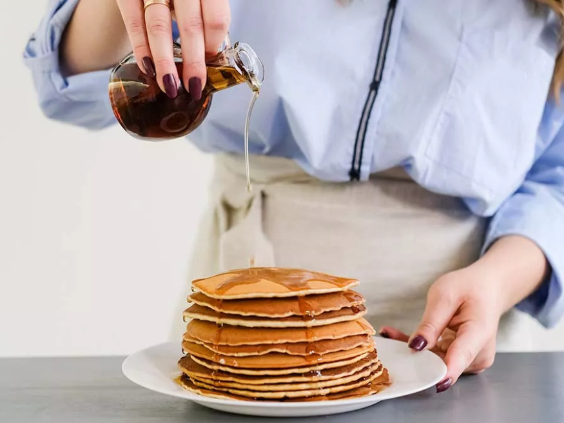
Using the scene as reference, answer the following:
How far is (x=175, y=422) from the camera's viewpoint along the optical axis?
682mm

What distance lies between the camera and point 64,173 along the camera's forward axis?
8.02 feet

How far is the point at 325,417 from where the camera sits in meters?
0.70

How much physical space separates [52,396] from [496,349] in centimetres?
82

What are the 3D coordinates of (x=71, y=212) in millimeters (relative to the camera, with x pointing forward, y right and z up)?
(2438, -705, -3)

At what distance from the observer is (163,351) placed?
2.89 feet

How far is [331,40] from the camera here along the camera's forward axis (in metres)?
1.16

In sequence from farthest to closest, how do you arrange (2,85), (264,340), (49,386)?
(2,85) > (49,386) > (264,340)

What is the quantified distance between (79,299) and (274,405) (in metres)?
1.92

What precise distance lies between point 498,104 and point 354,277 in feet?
1.24

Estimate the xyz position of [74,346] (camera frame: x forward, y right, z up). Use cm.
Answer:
(245, -70, -45)

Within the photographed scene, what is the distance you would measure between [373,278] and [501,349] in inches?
11.1

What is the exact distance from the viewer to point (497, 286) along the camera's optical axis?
1017mm

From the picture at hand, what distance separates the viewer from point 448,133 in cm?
119

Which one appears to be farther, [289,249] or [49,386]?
[289,249]

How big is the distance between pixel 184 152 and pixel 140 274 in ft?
1.44

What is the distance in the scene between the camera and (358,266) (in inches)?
49.3

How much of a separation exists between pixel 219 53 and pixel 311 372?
35 centimetres

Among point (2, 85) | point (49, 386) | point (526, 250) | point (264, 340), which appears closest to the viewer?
point (264, 340)

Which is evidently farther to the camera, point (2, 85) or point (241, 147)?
point (2, 85)

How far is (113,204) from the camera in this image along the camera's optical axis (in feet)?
8.02

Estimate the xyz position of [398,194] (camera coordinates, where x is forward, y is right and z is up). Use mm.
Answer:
(1265, 202, 30)

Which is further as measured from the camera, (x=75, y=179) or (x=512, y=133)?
(x=75, y=179)
